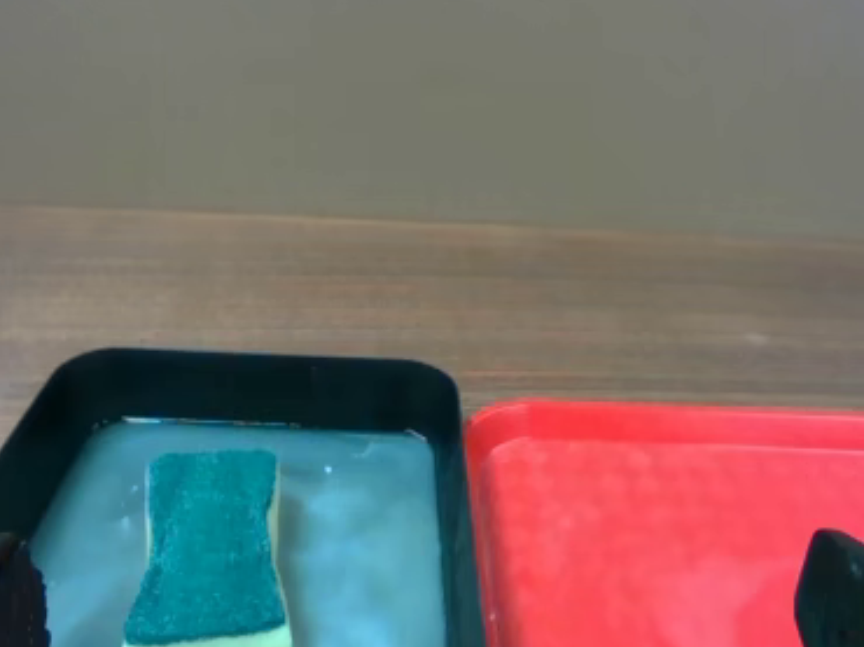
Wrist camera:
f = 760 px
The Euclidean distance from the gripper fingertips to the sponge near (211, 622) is eighteen centimetres.
